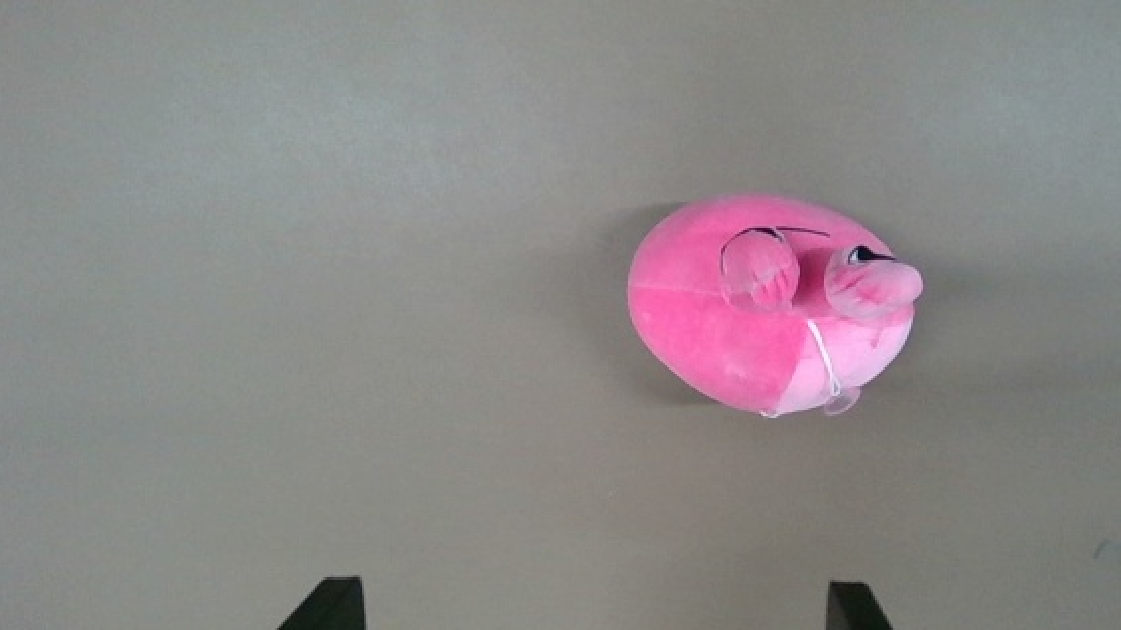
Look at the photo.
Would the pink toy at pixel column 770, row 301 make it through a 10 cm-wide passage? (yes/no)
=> no
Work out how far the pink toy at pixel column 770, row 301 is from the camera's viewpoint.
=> 43.2 cm
